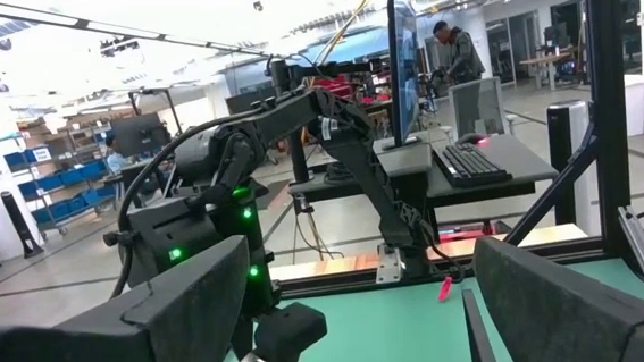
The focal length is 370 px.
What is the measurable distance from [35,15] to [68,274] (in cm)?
266.2

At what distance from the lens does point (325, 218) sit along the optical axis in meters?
3.80

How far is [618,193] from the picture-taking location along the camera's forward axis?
2.059ft

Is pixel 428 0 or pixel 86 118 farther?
pixel 86 118

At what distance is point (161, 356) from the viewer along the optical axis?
63mm

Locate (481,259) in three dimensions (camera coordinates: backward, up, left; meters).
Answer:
(-0.101, -0.022, -0.045)

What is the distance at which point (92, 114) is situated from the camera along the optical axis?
5.39 meters

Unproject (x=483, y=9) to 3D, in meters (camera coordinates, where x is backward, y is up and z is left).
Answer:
(-4.840, 2.274, -2.140)

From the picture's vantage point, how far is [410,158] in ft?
3.89

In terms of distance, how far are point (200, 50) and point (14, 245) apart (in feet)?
11.88

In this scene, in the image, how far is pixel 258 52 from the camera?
5241 mm

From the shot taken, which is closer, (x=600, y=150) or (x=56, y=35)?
(x=600, y=150)

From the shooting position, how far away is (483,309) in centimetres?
61.6

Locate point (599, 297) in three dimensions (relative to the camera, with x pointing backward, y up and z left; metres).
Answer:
(-0.066, -0.022, -0.052)

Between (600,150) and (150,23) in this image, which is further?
(150,23)

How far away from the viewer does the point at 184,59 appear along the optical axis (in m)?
5.29

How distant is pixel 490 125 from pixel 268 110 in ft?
11.39

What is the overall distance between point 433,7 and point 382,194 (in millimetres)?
4972

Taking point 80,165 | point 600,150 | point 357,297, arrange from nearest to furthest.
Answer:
point 600,150 < point 357,297 < point 80,165

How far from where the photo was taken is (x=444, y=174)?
46.85 inches

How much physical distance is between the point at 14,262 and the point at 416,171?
20.245 feet

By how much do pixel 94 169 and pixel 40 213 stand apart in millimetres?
920

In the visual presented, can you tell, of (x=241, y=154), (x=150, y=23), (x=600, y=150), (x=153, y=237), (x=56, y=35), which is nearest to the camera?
(x=153, y=237)
